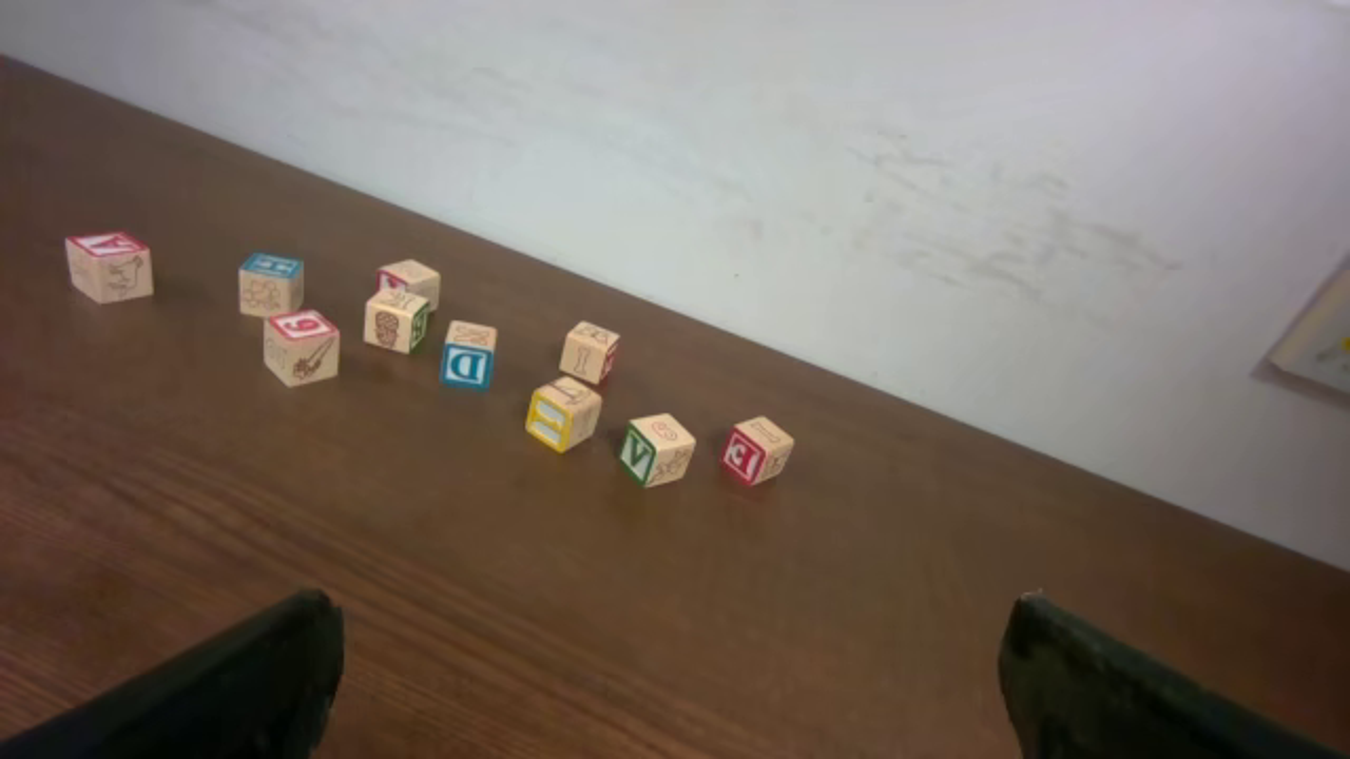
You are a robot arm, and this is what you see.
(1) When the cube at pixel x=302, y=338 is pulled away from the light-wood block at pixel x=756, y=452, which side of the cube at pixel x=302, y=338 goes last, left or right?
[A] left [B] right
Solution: B
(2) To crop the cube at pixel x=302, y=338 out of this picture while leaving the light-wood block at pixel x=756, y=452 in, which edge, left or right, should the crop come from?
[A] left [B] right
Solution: A
